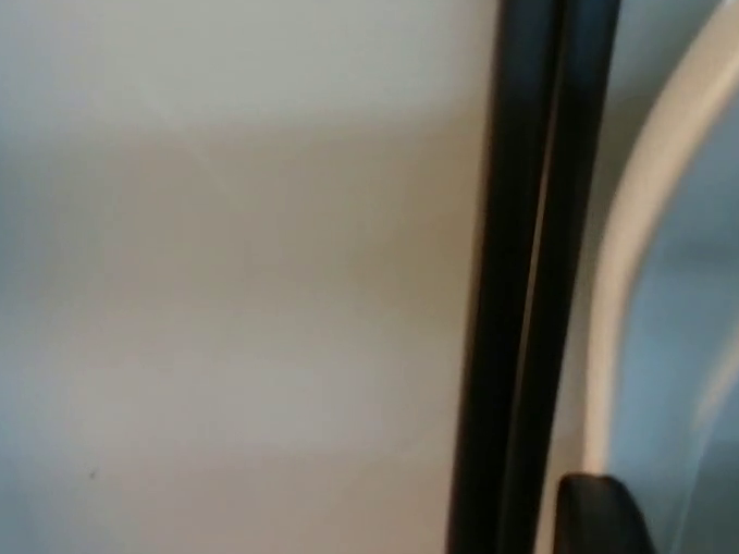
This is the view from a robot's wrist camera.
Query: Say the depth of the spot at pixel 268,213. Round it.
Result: about 5 inches
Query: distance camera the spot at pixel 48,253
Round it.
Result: about 6 inches
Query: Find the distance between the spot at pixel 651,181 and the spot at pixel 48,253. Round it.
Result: about 3 inches
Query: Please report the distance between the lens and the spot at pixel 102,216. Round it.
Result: about 6 inches
